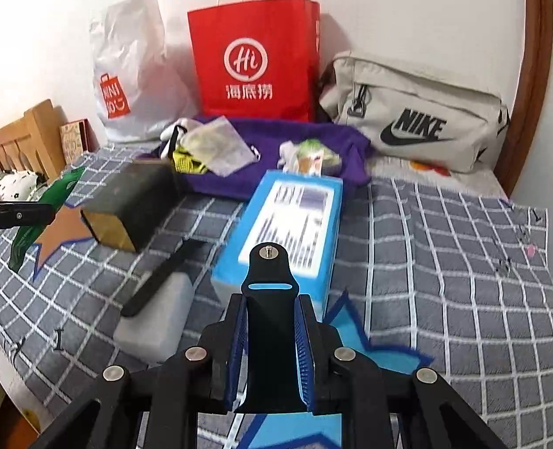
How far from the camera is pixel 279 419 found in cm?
16.3

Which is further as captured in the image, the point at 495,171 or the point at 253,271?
the point at 495,171

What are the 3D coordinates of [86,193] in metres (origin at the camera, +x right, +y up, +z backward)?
(-0.348, 0.060, -0.405)

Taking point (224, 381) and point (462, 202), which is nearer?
point (224, 381)

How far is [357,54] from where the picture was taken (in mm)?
389

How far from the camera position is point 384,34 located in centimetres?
42.3

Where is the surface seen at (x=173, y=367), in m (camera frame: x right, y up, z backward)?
(-0.030, -0.041, -0.067)

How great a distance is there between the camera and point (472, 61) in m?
0.39

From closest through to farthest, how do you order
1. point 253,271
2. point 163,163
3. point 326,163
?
point 253,271 < point 163,163 < point 326,163

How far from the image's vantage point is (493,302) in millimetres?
215

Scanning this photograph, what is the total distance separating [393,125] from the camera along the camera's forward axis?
0.41 metres

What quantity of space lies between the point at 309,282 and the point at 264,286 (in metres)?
0.08

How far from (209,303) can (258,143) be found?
329mm

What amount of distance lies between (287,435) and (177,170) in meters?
0.34

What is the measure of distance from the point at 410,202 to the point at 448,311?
0.18 meters

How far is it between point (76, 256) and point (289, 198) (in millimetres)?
289

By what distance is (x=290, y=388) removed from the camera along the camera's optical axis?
0.328ft

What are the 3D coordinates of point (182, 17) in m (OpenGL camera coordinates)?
(-0.217, 0.494, -0.475)

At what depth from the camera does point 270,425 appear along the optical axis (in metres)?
0.16

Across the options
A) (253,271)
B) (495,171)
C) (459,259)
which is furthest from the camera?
(495,171)

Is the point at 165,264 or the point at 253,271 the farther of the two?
the point at 165,264

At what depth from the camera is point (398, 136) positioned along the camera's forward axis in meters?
0.42

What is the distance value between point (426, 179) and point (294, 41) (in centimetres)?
32.2
